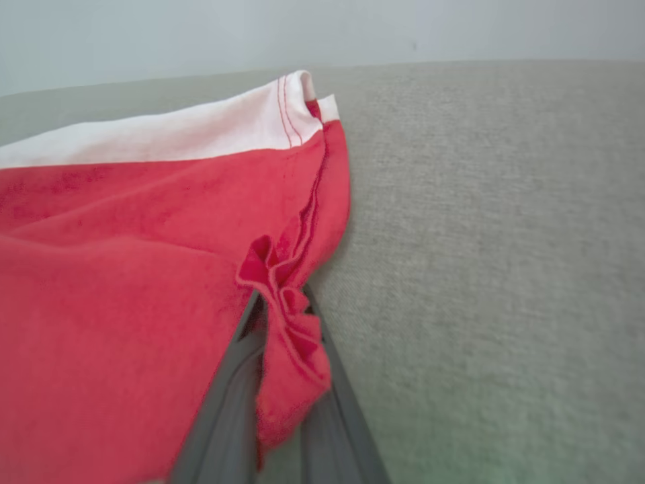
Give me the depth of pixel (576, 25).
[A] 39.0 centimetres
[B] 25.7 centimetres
[A]
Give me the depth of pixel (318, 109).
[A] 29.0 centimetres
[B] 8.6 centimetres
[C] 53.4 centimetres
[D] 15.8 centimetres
[D]
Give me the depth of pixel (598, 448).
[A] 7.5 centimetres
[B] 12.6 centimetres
[A]
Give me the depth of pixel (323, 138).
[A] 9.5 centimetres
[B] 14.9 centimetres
[B]
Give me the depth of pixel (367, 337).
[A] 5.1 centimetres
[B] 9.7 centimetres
[B]
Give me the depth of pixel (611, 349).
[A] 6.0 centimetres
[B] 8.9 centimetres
[B]
